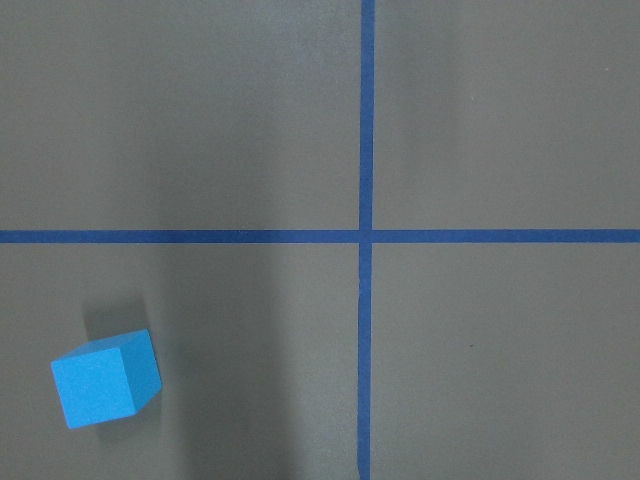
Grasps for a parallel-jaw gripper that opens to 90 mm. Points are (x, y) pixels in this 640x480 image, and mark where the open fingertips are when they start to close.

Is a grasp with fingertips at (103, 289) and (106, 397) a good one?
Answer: No

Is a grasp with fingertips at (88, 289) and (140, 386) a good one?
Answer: No

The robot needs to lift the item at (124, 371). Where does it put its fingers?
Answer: [[87, 322], [135, 421]]

